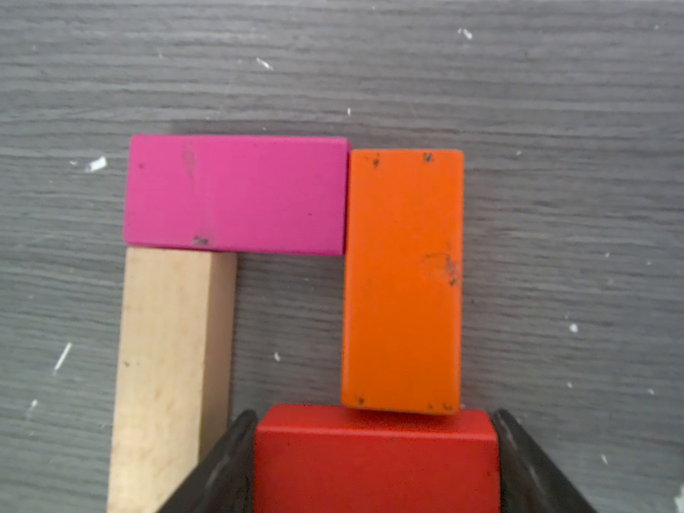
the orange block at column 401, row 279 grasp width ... 28 mm.
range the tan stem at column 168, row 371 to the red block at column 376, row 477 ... 57 mm.
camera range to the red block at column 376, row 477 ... 79 mm.
